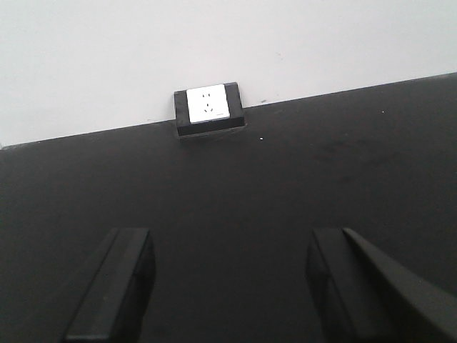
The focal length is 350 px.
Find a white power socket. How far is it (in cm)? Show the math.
Position in the image: (207, 101)
Endpoints: (189, 106), (226, 100)
Span in the image = √((226 - 189)² + (106 - 100)²) = 37 px
Physical span ≈ 8.2 cm
Distance from the camera = focal length · physical span / span in the image = 350 · 8.2 / 37 = 77.6 cm
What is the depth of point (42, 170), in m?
0.714
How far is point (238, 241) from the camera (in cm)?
49.3
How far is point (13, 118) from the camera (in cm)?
79.0
